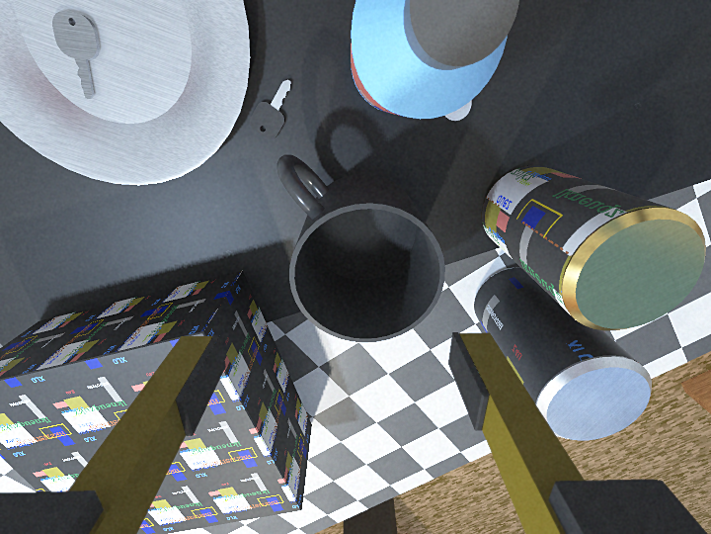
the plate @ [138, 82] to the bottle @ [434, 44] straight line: 0.219 metres
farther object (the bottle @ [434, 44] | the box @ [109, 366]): The box
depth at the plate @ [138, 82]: 0.227 metres
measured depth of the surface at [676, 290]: 0.165 metres
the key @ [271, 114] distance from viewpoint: 0.237 metres
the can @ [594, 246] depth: 0.156 metres
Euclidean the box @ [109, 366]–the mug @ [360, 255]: 0.190 metres
